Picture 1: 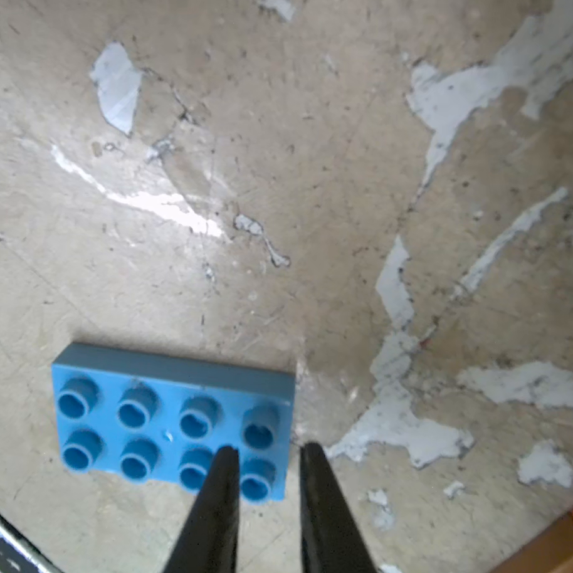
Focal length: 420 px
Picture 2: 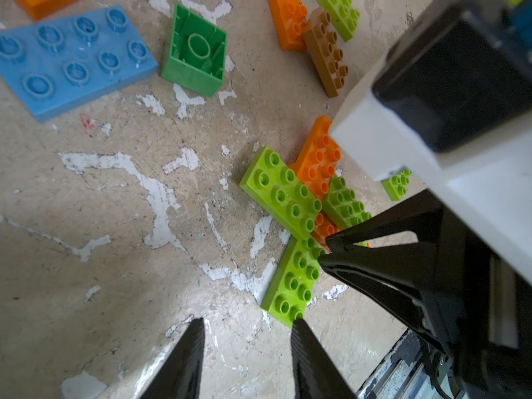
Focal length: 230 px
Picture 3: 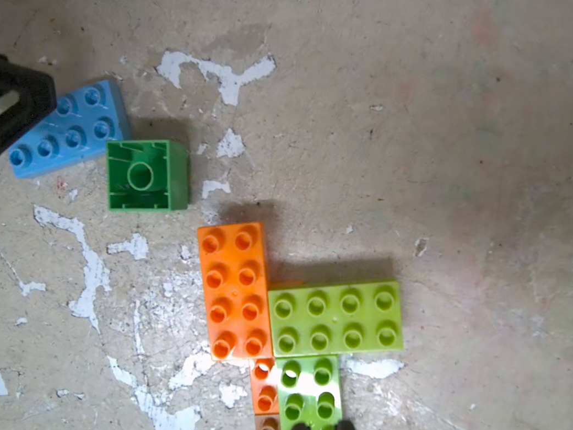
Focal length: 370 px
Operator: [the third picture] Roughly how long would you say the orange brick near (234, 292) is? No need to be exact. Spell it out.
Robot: six centimetres
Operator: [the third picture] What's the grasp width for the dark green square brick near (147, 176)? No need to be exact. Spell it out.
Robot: four centimetres
